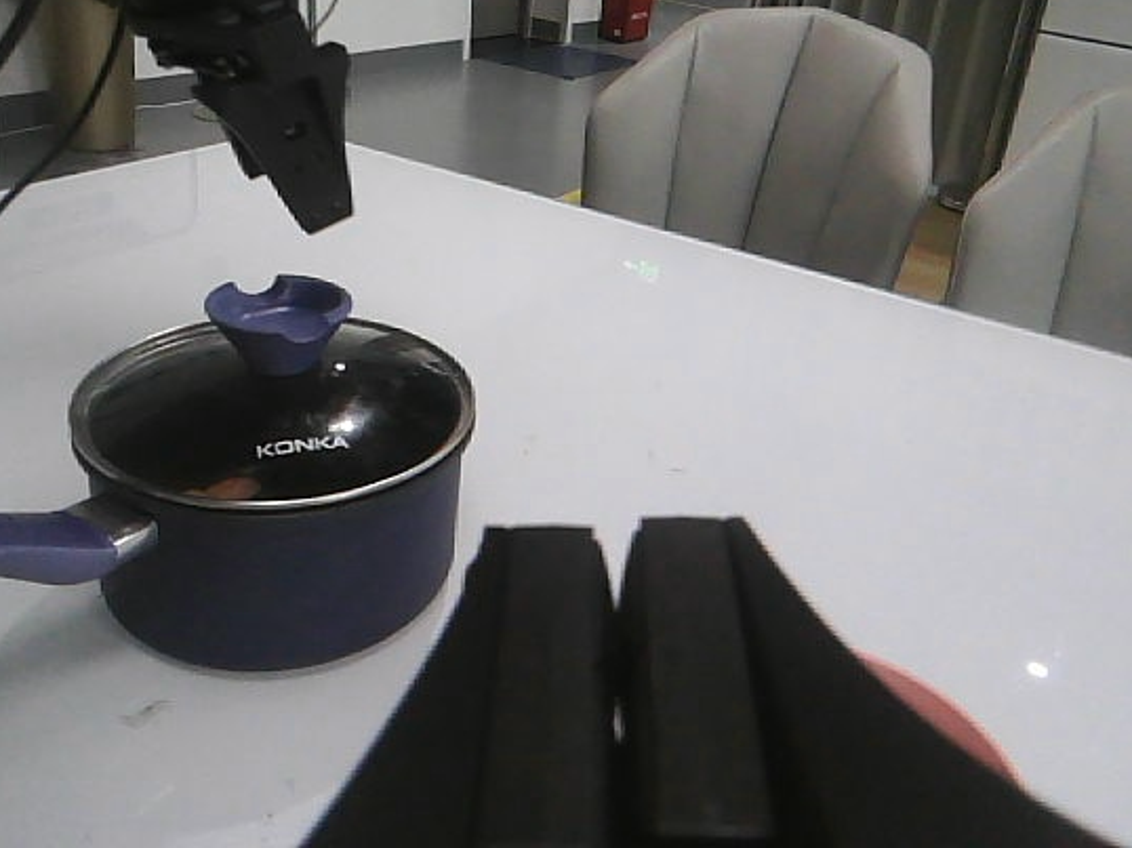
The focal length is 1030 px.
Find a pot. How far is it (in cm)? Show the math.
Location: (268, 449)
Edge pixels: (157, 649), (258, 295)
Size in the image = √((258 − 157)² + (649 − 295)²) = 368 px
Actual size ≈ 15.2 cm
Distance = focal length × actual size / size in the image = 1030 × 15.2 / 368 = 42.5 cm
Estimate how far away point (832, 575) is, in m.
0.543
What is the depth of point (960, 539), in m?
0.586
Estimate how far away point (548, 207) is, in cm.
104.0
